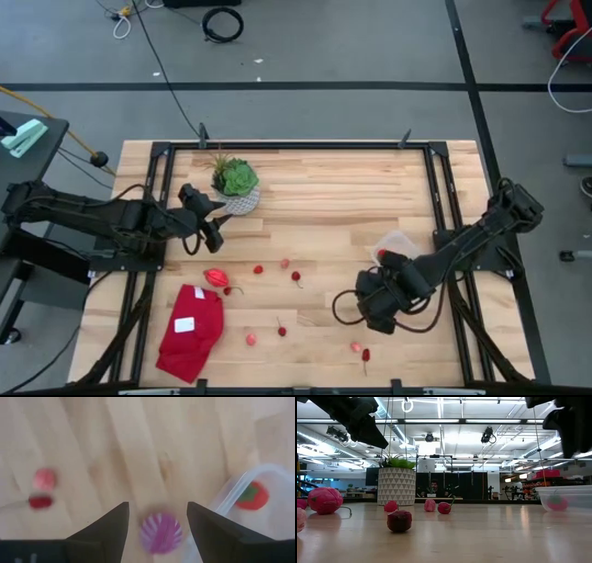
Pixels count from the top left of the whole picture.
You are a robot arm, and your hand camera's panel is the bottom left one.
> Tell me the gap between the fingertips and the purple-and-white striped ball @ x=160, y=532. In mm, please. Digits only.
87
